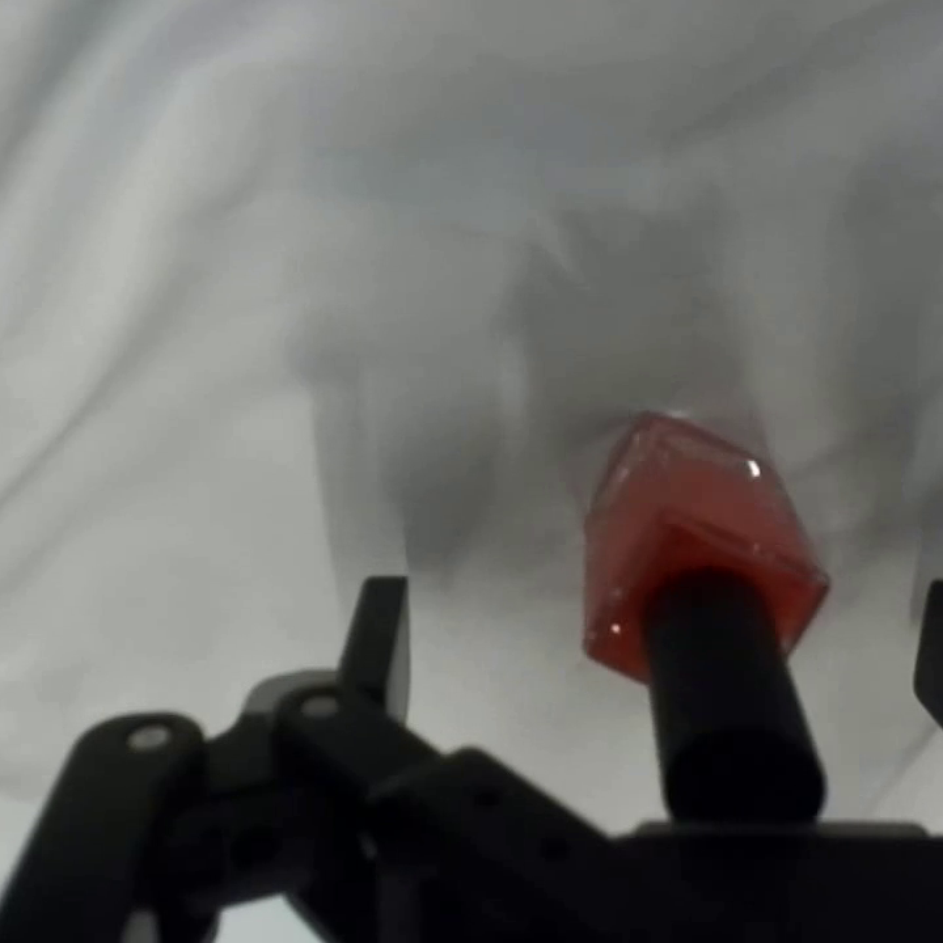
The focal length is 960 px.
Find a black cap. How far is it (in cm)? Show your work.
Location: (732, 693)
Edge pixels: (652, 712), (795, 692)
Size in the image = √((795 - 652)² + (712 - 692)²) = 144 px
True size ≈ 1.6 cm
Distance = focal length × true size / size in the image = 960 × 1.6 / 144 = 10.7 cm
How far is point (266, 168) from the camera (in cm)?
15.6
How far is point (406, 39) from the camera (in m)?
0.146
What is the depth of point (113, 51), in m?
0.150
